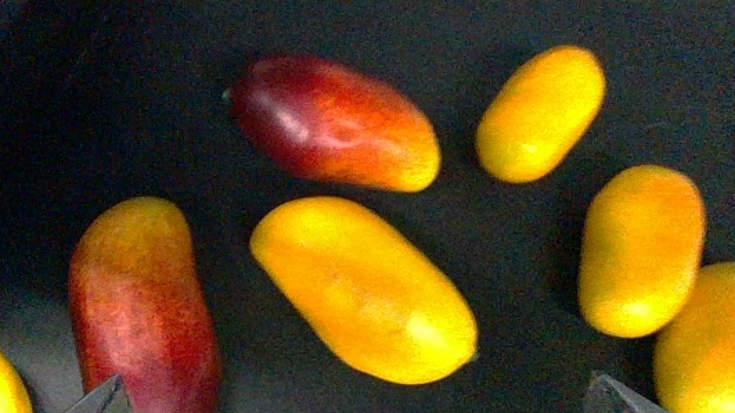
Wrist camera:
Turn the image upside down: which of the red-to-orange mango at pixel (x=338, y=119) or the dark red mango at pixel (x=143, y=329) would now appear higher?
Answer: the dark red mango
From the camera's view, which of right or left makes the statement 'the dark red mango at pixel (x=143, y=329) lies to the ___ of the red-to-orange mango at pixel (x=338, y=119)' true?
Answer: left
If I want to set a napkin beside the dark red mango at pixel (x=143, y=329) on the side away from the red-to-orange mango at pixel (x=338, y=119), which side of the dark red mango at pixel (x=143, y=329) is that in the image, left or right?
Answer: left
